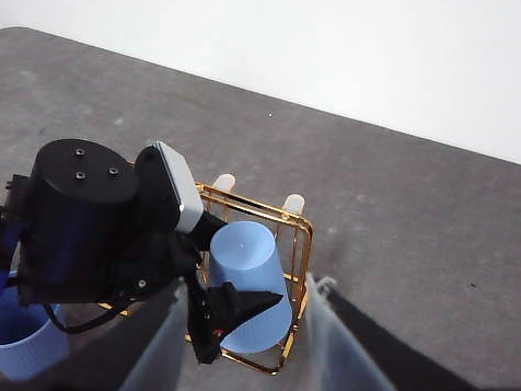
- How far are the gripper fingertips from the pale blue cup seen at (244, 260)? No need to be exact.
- Around 7 in.
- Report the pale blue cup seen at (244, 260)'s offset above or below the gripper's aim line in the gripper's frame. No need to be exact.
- Down 3 in.
